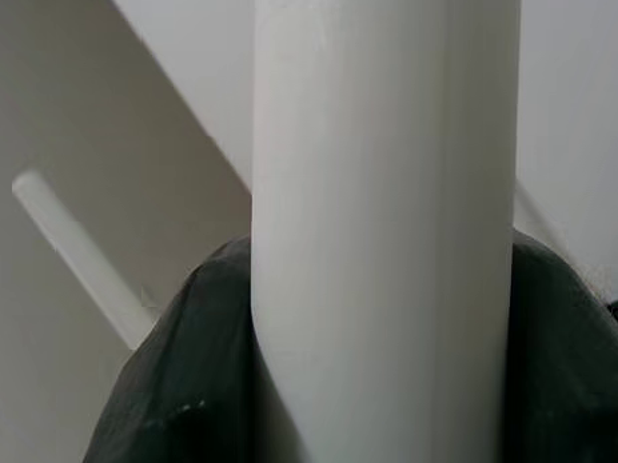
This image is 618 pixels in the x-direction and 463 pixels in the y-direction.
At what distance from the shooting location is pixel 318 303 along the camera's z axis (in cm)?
6.2

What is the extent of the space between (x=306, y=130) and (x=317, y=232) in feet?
0.04

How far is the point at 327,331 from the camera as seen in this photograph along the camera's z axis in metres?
0.06

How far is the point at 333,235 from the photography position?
61mm

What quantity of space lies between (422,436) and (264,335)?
21 millimetres

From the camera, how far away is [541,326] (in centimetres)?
6.2

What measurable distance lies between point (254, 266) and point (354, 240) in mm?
15

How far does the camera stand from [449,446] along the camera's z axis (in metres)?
0.06

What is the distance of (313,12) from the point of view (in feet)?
0.20

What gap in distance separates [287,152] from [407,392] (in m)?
0.03

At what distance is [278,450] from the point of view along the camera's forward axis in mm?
65

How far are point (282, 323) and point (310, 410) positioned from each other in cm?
1.0

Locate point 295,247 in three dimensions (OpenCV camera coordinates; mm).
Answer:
(-2, 2, 63)

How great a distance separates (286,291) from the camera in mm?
64

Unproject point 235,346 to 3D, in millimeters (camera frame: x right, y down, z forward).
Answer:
(-8, 13, 61)

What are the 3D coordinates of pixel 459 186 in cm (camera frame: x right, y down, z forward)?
(1.7, -0.5, 6.0)

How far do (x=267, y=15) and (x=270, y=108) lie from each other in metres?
0.01

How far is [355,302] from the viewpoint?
61mm
